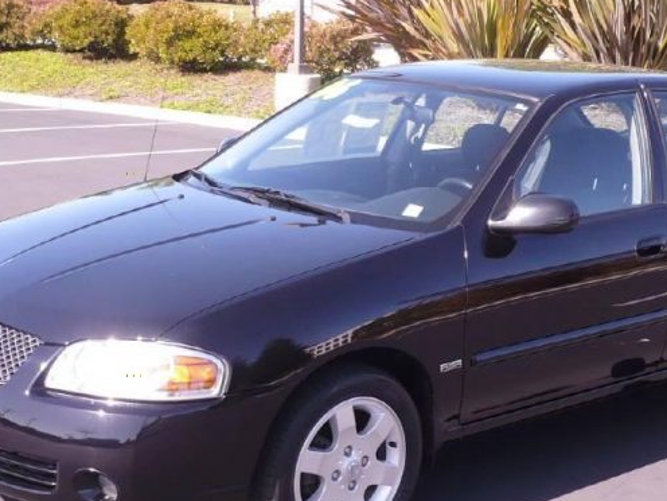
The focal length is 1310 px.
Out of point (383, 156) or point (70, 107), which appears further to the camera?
point (70, 107)

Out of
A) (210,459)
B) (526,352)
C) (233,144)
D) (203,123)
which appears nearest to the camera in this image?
(210,459)

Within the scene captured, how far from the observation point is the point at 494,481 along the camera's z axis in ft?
17.8

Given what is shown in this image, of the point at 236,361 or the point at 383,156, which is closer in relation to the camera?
the point at 236,361

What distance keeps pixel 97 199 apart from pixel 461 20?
37.4ft

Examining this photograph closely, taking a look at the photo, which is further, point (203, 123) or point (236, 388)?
point (203, 123)

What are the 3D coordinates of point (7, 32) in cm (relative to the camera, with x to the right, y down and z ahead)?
(-661, -440, 2709)

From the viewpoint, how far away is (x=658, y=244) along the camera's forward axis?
5.61 m

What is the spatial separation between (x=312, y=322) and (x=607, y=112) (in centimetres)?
203

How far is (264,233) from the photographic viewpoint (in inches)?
193

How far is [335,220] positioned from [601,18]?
11201 millimetres

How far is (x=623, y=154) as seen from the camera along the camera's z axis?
5724mm

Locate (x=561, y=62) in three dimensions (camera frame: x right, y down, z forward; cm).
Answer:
(113, -93, 647)

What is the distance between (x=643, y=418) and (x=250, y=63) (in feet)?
61.0

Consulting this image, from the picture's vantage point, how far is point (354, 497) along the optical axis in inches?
181

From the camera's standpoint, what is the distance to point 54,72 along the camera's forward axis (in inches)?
974

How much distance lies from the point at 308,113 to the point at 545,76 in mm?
1119

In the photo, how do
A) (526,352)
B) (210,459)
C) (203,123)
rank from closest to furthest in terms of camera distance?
(210,459) < (526,352) < (203,123)

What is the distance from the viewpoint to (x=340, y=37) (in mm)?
22321

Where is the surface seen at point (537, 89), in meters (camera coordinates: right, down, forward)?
(0.87, -0.69, 5.59)

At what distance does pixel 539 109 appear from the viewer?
17.8 ft

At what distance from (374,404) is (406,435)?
0.72ft

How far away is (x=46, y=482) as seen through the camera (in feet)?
13.9
